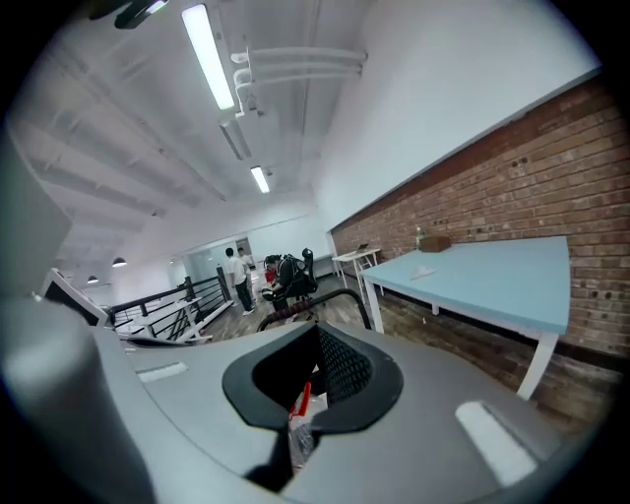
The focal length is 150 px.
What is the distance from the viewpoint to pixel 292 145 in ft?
8.685

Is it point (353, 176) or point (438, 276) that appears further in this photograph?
point (353, 176)

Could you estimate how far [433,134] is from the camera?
0.742 metres

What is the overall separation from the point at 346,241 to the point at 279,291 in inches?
80.26

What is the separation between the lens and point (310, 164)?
3.562 meters

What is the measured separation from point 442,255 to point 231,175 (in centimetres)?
427.1

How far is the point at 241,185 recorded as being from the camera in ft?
12.667

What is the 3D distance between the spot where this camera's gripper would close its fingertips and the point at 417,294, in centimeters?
67.1

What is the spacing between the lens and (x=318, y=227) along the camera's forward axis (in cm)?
486.1

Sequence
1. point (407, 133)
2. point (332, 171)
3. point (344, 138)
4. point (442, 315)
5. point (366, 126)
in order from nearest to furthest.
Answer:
1. point (407, 133)
2. point (442, 315)
3. point (366, 126)
4. point (344, 138)
5. point (332, 171)

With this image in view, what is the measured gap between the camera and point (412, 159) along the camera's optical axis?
40.32 inches

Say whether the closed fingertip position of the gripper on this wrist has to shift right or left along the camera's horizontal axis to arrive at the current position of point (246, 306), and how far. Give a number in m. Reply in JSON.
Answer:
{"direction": "left", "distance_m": 1.596}

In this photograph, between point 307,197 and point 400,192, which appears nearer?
point 400,192

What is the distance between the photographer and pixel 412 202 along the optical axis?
132.0 centimetres

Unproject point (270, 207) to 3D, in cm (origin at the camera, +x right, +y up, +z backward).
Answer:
(-152.3, 139.0, -463.1)

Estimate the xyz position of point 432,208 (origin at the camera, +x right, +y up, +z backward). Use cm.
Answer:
(104.3, 37.3, -111.0)

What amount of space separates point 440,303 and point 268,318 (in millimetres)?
671

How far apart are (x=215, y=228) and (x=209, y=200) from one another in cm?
104.6

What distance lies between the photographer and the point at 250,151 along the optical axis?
7.026ft

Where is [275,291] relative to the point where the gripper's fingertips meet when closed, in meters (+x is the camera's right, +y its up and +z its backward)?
(-0.647, -0.613, -2.127)

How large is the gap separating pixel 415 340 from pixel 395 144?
181.1cm

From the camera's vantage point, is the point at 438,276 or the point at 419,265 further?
the point at 419,265

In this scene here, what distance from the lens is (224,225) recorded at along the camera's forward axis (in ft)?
14.347

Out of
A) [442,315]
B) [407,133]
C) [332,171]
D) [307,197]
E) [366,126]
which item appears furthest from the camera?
[307,197]

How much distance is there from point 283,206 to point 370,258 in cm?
346.5

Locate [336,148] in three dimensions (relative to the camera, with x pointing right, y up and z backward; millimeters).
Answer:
(342, 1790, -2303)

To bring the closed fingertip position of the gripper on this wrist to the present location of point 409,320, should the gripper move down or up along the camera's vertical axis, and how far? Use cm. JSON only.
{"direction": "down", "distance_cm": 71.2}
